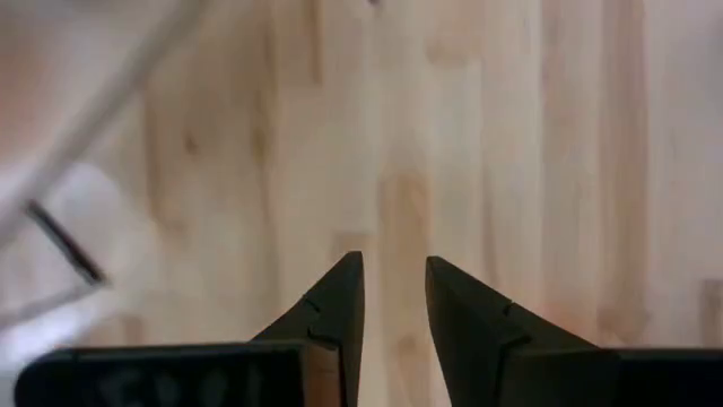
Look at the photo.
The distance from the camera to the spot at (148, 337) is 36 cm.
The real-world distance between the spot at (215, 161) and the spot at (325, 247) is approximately 13 cm.
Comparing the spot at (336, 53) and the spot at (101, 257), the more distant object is the spot at (101, 257).
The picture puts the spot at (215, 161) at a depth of 33 cm.
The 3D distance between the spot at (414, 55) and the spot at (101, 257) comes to 35 cm.
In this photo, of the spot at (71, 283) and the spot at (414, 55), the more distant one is the spot at (71, 283).
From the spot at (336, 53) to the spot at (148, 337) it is 33 cm.
